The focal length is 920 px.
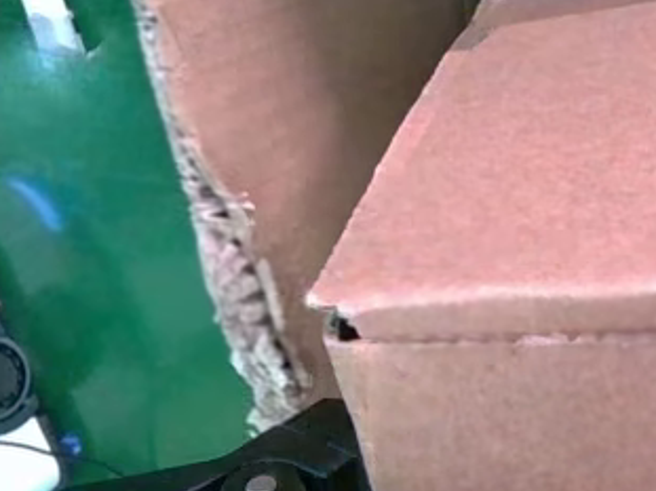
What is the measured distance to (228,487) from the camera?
126 millimetres

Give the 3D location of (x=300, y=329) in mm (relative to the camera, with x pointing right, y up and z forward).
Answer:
(-7, -24, 271)

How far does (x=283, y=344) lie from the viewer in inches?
10.53

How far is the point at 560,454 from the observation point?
103 millimetres

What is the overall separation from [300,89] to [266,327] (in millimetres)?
69

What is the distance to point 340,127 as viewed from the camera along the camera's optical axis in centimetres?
28.9

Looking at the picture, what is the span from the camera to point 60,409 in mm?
2023

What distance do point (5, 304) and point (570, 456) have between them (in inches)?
76.18

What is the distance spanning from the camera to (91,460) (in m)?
2.061

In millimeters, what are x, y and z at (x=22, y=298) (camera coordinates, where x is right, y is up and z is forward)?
(-559, -106, 1885)

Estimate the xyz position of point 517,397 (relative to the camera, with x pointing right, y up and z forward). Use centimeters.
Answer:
(2.1, -1.7, 10.1)

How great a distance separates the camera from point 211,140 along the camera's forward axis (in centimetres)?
24.7

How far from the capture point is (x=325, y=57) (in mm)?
284

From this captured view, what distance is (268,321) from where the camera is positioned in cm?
26.6
